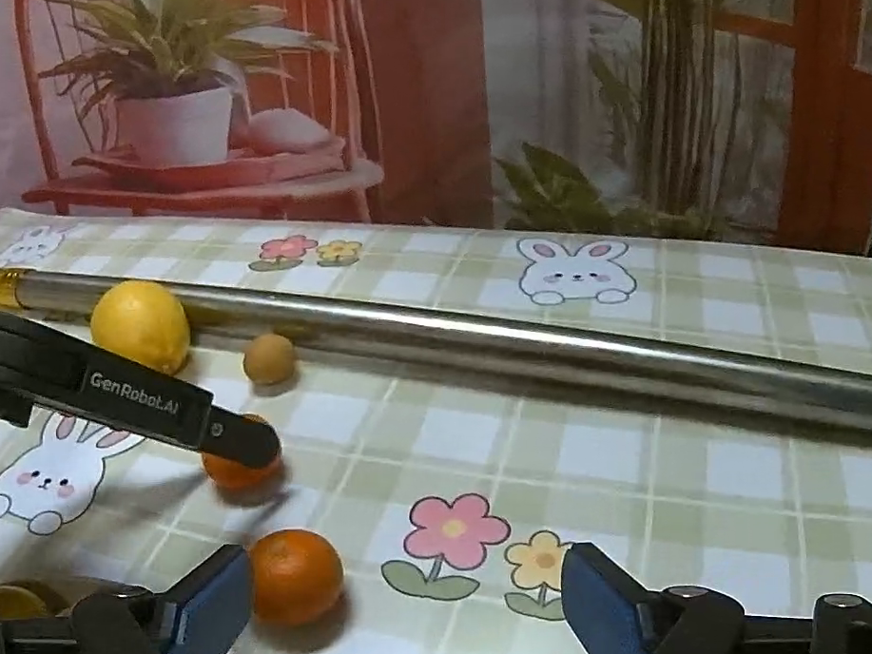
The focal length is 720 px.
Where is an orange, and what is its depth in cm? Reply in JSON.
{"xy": [299, 572], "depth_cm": 24.0}
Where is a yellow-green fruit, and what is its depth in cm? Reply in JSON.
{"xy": [141, 323], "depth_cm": 35.2}
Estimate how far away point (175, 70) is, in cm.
65.0
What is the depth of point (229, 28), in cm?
61.2
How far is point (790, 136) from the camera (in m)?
0.545
